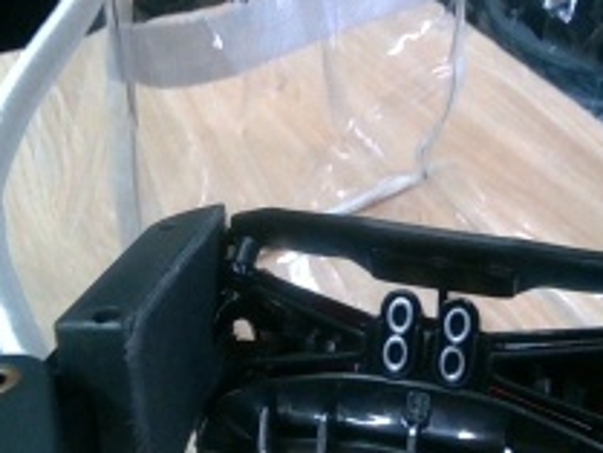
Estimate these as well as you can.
Q1. Now find how far the black toy car @ [439, 419] is from the spot at [601, 128]. Answer in a sentence.
A1. That's roughly 448 millimeters.

Q2. Let me know whether the black toy car @ [439, 419] is farther from the camera than 40 millimeters. Reply YES or NO.
A2. YES

Q3. How far away from the viewer does the spot at [601, 128] sit? Tell me briefly.
A3. Roughly 460 millimeters.

